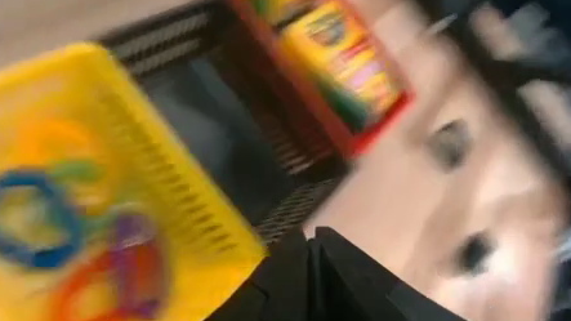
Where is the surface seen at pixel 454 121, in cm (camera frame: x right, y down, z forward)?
(20.5, -4.7, 51.4)

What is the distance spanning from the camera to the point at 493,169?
1.718 ft

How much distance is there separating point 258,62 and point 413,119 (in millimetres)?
230

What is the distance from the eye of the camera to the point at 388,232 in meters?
0.378

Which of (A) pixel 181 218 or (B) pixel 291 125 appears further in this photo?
(B) pixel 291 125

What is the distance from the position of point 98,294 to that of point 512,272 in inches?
16.95

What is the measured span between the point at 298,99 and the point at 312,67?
34 millimetres

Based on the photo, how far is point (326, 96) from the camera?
0.321 meters

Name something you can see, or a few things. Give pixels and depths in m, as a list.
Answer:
- yellow basket [169,175]: 0.233 m

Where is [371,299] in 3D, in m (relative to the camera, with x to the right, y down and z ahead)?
(0.014, 0.023, 0.068)

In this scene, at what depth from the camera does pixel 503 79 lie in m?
0.578

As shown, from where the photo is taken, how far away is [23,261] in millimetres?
204

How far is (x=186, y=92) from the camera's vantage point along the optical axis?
1.013 ft

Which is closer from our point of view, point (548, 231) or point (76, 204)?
point (76, 204)

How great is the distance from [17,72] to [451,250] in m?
0.391

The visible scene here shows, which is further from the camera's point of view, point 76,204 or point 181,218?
point 181,218

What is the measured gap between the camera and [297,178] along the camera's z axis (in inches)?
12.98

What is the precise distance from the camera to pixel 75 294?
0.215m
